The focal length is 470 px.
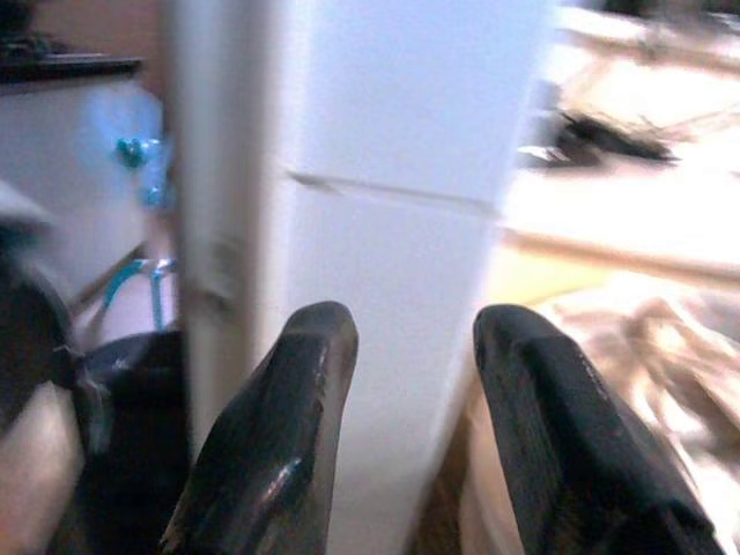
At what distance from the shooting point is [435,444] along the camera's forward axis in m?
0.39

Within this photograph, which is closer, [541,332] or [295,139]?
[541,332]

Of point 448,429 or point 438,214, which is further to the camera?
point 448,429

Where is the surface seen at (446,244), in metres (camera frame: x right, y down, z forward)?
(0.044, -0.019, 0.287)

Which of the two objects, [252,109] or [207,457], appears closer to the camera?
[207,457]

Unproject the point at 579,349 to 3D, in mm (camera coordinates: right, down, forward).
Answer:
(33, 12, 75)

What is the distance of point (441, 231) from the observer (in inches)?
11.08

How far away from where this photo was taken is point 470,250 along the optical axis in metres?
0.29

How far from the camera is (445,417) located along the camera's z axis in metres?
0.38

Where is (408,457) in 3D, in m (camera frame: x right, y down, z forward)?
(0.029, 0.153, 0.399)

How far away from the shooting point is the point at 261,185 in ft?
0.87

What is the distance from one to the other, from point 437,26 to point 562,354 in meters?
0.20

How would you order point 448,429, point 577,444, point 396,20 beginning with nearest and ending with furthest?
point 577,444, point 396,20, point 448,429

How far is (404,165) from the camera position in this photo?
258mm

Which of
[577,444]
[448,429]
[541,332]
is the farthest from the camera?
[448,429]

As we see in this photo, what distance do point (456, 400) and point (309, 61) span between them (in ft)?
0.86

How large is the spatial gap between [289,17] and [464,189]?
12.5cm

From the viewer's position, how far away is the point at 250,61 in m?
0.24

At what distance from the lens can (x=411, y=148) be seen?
253mm

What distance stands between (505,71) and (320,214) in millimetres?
122

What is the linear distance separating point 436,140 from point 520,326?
186 mm

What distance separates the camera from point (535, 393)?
69mm
